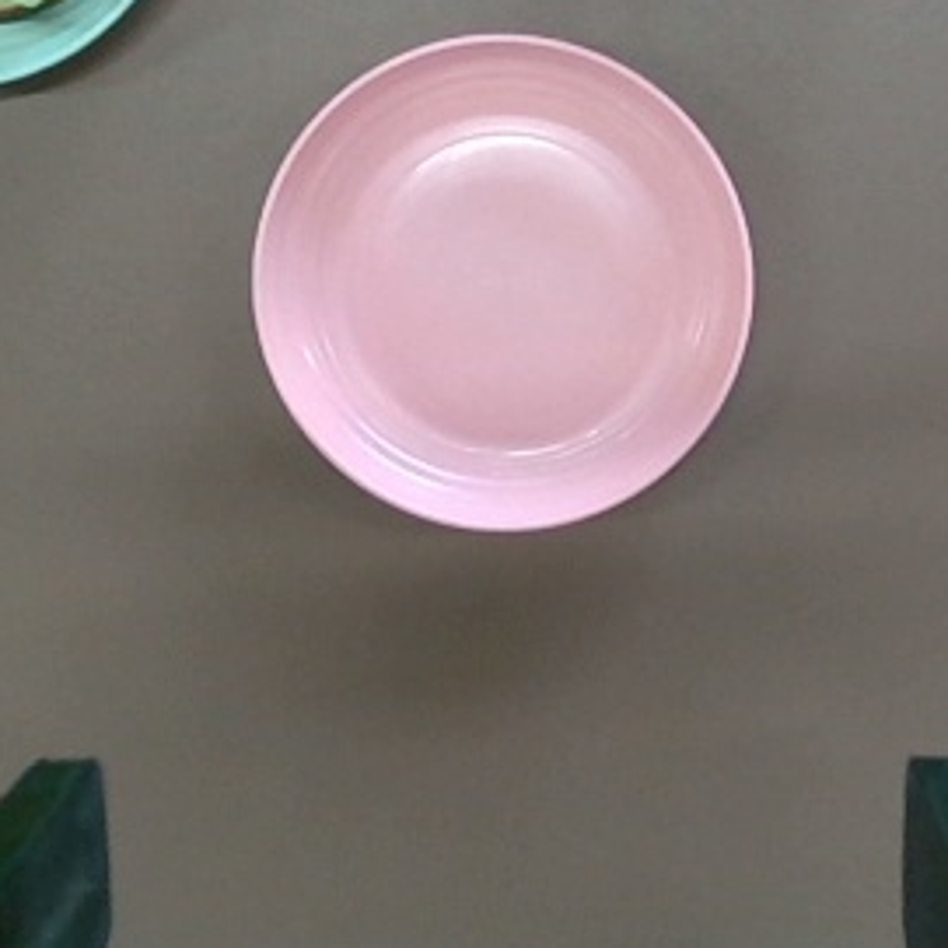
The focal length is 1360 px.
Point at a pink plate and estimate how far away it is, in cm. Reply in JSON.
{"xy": [501, 285], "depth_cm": 55.8}
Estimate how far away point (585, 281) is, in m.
0.557
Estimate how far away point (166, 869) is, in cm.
58.5
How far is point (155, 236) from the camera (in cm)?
55.7
